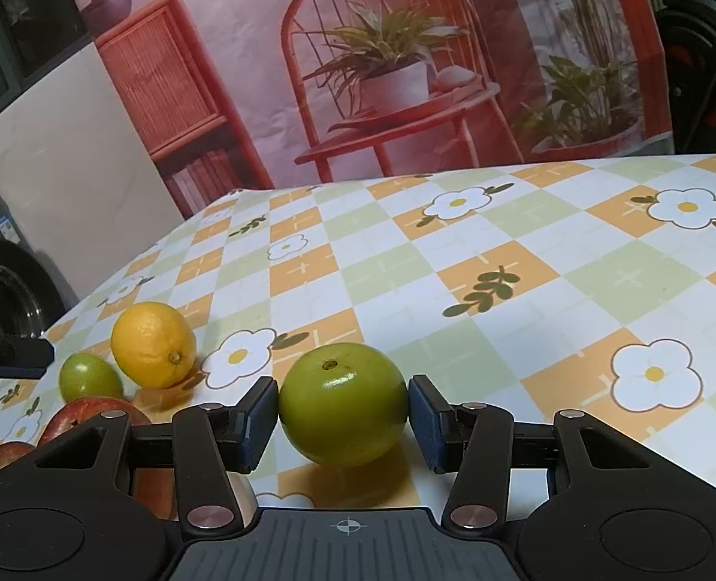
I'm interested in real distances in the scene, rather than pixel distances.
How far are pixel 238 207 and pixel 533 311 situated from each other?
48.7cm

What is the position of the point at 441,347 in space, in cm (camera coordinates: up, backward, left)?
(-2.8, -21.7, -4.1)

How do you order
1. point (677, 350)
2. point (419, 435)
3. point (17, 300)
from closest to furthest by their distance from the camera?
point (419, 435) → point (677, 350) → point (17, 300)

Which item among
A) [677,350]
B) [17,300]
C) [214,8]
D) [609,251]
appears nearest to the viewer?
[677,350]

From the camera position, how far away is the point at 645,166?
28.7cm

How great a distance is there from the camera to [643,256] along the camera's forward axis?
0.207 meters

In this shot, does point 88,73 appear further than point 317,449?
Yes

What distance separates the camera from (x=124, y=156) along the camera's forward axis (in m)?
1.118

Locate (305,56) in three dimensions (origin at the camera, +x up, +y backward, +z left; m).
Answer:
(0.464, -0.797, 0.102)

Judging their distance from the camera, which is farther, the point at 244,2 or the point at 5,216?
the point at 5,216

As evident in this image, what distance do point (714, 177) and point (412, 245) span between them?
0.237 meters

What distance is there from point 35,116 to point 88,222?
1.266 ft

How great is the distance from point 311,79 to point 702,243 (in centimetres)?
79.5

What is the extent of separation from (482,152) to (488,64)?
0.660 feet

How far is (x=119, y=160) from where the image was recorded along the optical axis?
1.120 m

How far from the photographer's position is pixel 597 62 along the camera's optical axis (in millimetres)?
848

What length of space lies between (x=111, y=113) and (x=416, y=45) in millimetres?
852

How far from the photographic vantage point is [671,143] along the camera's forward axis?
3.141 feet

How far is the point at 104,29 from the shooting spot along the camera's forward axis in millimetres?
693

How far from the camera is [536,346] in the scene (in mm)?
191

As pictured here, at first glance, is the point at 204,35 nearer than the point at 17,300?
Yes

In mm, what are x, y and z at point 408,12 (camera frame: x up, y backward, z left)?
(559, -774, -107)

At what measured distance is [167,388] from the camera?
26.2 cm
